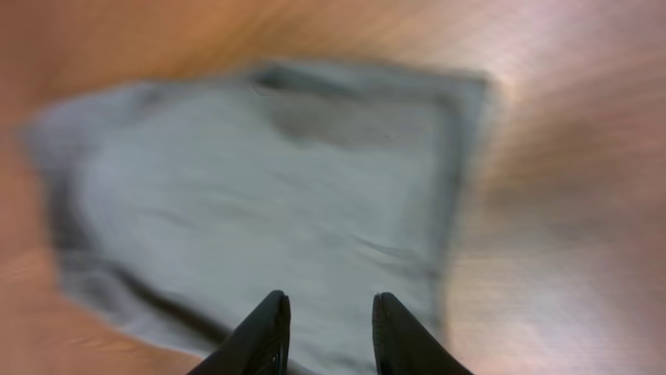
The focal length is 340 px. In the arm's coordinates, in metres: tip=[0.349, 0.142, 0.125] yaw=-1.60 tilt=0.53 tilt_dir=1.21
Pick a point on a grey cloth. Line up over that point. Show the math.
Grey cloth: pixel (253, 182)
Going straight down, the gripper lands at: (435, 193)
Gap right in the image ≈ -0.149 m
Gap up in the image ≈ -0.013 m (measured in the arm's xy plane; from this camera angle, the point appears above the landing spot)
Image right, in the arm's axes = (cos(yaw), sin(yaw)) = (cos(-1.60), sin(-1.60)) = (-0.029, -1.000)
Image up, in the arm's axes = (-sin(yaw), cos(yaw)) = (1.000, -0.029)
Move = gap right · image right + gap up · image up = -0.149 · (-0.029, -1.000) + (-0.013) · (1.000, -0.029) = (-0.009, 0.149) m
New position = tip + move = (0.349, 0.142) + (-0.009, 0.149) = (0.340, 0.291) m
Length of the move = √((-0.009)² + 0.149²) = 0.149 m
Already lined up (within 0.02 m)? 0.149 ≥ 0.02, so no
